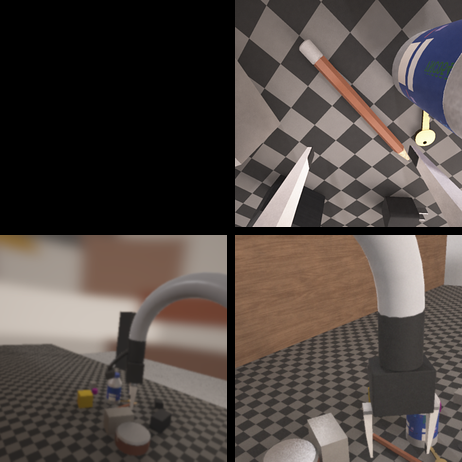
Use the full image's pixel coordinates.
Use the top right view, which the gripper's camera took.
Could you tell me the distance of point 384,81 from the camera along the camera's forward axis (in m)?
0.11

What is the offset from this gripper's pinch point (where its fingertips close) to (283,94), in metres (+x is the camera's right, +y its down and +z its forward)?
(-0.068, -0.047, 0.006)

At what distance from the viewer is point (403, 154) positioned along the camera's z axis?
132mm

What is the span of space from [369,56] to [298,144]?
0.354ft

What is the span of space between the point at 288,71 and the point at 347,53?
0.165ft

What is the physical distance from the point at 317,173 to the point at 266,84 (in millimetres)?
110

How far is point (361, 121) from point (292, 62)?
77 mm

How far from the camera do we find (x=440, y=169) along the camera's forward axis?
0.500ft

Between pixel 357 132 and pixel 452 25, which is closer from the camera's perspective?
pixel 452 25

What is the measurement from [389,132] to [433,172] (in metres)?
0.05

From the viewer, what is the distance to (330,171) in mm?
154

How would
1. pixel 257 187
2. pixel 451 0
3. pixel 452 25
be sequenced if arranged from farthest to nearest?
1. pixel 257 187
2. pixel 451 0
3. pixel 452 25

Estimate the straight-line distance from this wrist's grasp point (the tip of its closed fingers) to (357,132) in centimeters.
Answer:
2.5

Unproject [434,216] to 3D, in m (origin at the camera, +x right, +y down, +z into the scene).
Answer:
(0.121, 0.144, 0.188)

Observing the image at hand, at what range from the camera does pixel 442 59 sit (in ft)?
0.17

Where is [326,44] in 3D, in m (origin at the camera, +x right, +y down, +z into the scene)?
(-0.017, -0.052, 0.101)

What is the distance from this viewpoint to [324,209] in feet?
0.60

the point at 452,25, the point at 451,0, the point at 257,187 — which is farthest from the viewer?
the point at 257,187

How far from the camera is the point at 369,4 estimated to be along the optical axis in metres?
0.09

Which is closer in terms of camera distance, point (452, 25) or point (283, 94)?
point (452, 25)

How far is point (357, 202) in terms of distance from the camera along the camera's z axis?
6.93 inches

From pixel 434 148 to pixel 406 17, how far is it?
0.12 metres

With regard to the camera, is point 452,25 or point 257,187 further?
point 257,187

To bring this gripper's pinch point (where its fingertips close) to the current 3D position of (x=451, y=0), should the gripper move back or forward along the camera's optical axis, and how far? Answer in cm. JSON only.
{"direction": "back", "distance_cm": 2.1}

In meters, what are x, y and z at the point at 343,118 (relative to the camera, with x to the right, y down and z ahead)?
(-0.005, 0.004, 0.126)

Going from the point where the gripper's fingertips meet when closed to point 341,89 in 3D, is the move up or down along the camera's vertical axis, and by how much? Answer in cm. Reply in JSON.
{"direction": "up", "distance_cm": 4.9}

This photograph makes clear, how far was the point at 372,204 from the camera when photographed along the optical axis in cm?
17.8
